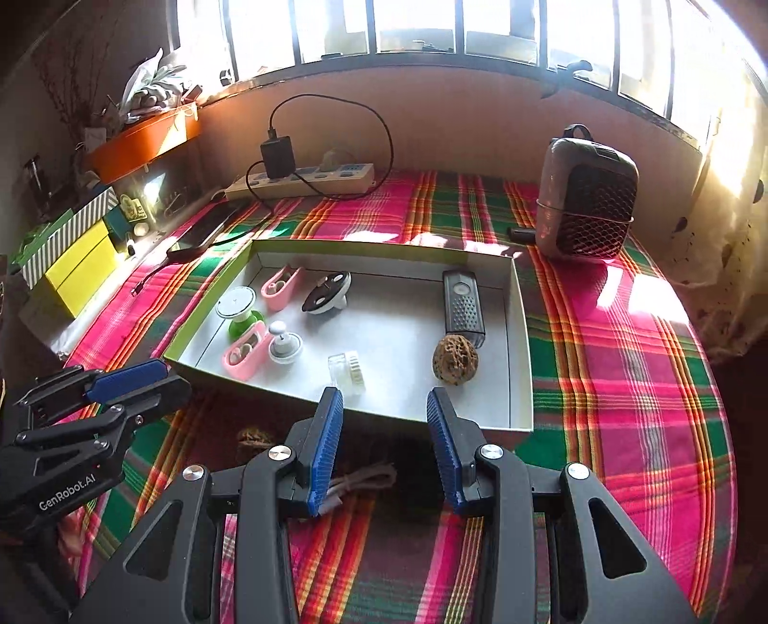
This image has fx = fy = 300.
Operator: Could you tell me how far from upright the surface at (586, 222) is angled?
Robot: 2°
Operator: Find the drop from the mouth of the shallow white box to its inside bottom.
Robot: 0.031 metres
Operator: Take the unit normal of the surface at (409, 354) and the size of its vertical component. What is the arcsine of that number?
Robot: 90°
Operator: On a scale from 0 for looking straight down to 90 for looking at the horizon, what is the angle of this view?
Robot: 44°
